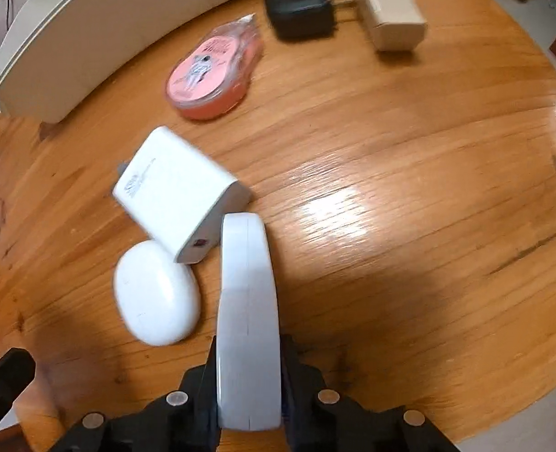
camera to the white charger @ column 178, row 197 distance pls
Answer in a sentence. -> The distance between the lens and the white charger @ column 178, row 197 is 11.5 centimetres.
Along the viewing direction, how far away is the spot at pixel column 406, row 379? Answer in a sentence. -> The distance from the camera to the spot at pixel column 406, row 379 comes out to 10.8 centimetres.
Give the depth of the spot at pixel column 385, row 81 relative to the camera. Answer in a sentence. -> The spot at pixel column 385, row 81 has a depth from the camera of 12.9 centimetres.
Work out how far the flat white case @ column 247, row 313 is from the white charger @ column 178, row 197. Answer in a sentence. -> The vector from the flat white case @ column 247, row 313 to the white charger @ column 178, row 197 has a length of 6.0 centimetres.
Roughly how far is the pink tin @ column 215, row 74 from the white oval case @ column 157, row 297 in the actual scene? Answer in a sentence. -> The direct distance between the pink tin @ column 215, row 74 and the white oval case @ column 157, row 297 works out to 11.7 centimetres.
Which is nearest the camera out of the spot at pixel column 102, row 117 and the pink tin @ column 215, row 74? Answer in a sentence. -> The nearer to the camera, of the spot at pixel column 102, row 117 and the pink tin @ column 215, row 74, is the pink tin @ column 215, row 74.
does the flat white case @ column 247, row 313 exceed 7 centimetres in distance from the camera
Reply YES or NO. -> YES
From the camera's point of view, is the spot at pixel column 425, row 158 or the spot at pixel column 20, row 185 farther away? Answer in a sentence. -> Of the pair the spot at pixel column 20, row 185 and the spot at pixel column 425, row 158, the one farther out is the spot at pixel column 20, row 185.
